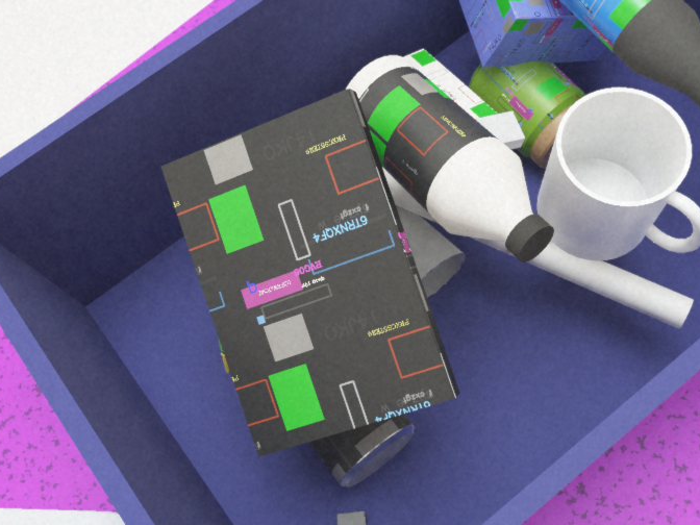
Depth reading at the mug near (618, 166)?
[1] 0.653 m
[2] 0.416 m
1
Is distance camera to the point at (605, 75) smaller than 0.4 m?
[1] Yes
[2] No
2
Guess how far the point at (513, 406) is from the lens.
[1] 0.684 m
[2] 2.919 m
[3] 1.413 m
1
What is the distance between the camera and the book near (309, 276)?
[1] 0.540 m
[2] 1.020 m
1
